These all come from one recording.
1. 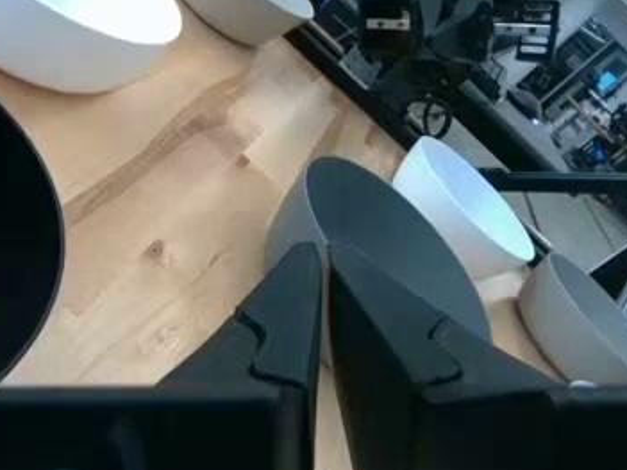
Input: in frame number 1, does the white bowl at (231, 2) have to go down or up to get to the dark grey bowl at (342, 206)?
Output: down
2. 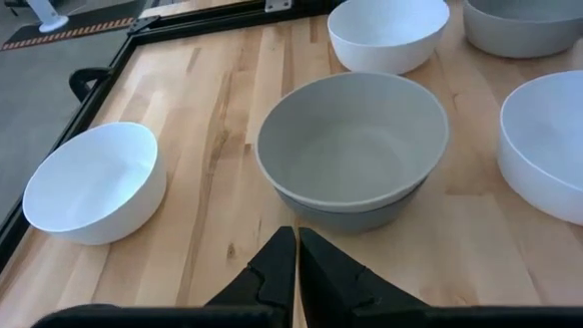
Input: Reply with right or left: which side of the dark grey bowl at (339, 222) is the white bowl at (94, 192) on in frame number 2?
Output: left
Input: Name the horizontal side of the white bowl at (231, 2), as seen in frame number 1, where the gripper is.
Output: right
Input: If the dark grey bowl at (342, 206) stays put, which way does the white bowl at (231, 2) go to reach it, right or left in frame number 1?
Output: right
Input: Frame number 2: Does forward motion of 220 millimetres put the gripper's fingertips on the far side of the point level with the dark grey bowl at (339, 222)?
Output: yes
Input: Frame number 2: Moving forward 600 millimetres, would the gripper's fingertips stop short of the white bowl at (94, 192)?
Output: no
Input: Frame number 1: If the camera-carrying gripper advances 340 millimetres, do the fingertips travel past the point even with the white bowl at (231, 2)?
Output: no
